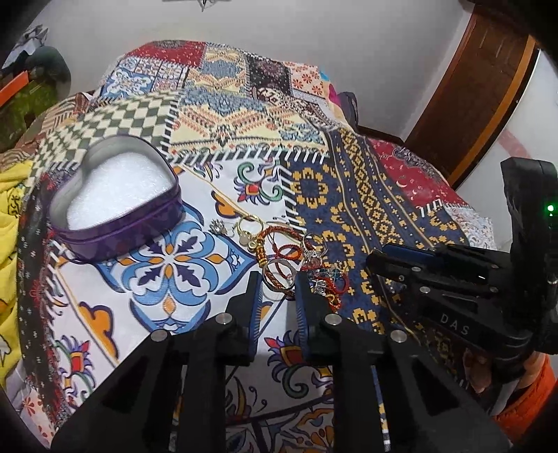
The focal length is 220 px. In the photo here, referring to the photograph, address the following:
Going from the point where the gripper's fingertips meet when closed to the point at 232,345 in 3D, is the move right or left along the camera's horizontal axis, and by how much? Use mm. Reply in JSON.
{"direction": "left", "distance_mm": 17}

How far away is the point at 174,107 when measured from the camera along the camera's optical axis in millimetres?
194

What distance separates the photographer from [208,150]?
0.621ft

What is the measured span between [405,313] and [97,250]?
237 mm

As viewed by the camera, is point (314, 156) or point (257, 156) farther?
point (314, 156)

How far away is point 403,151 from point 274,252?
26.8 cm

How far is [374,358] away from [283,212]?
0.143m

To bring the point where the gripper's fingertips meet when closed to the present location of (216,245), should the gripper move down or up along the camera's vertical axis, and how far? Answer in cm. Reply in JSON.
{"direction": "up", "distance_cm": 2.0}

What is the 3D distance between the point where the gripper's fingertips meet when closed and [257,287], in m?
0.029

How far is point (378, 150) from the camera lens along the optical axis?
275 millimetres

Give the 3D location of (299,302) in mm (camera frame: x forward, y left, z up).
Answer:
(98, -9, -37)

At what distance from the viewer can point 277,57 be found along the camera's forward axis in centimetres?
110.1

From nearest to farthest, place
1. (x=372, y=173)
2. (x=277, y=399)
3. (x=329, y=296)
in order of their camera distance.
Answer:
(x=277, y=399) → (x=329, y=296) → (x=372, y=173)

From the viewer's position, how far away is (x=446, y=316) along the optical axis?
7.8cm

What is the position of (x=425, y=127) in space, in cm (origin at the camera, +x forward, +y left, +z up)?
(154.4, -138.7, 92.6)

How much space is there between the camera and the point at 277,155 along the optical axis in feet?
0.657

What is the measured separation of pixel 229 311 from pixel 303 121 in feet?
0.843

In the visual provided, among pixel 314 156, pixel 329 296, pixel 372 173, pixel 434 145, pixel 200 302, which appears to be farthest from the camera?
pixel 434 145

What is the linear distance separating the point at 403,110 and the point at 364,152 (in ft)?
6.614

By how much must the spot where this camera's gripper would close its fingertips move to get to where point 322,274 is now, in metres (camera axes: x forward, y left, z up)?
(0.021, -0.031, -0.002)

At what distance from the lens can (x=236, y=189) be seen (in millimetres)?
183

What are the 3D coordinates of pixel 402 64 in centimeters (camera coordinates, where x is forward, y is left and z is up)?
(118.0, -102.2, 133.1)

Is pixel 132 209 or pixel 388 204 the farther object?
pixel 388 204

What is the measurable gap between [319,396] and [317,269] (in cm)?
9.1

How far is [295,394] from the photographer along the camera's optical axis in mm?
93

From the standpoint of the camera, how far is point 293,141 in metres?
0.212
